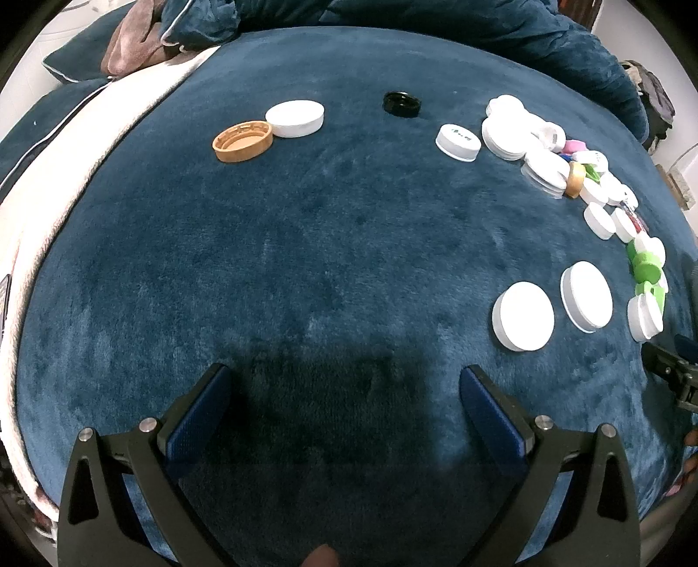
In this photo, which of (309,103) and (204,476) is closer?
(204,476)

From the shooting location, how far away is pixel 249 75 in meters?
0.18

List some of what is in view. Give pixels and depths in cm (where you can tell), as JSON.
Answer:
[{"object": "white lid", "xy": [295, 117], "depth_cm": 14.0}, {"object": "black lid", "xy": [402, 103], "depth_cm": 15.5}, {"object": "orange lid", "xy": [242, 141], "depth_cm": 14.4}, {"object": "brown cloth", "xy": [130, 44]}]

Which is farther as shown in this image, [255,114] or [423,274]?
[255,114]

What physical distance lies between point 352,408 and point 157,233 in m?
0.13

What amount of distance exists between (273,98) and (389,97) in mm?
89

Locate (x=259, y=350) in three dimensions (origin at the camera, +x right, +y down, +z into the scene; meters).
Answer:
(-0.035, 0.024, 0.100)

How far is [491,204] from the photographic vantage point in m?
0.13

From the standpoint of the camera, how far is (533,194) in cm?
13.6

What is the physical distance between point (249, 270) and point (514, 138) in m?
0.19

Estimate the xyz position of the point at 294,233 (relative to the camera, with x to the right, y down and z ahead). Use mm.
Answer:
(-24, -26, 119)

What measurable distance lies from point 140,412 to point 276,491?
0.07 meters

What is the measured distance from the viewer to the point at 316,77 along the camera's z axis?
0.582 ft

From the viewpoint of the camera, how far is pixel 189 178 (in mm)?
132

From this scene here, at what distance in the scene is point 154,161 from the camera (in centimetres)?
13.9

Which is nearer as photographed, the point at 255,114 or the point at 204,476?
the point at 204,476

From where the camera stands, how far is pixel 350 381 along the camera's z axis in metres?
0.10

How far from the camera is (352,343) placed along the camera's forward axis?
0.336 ft
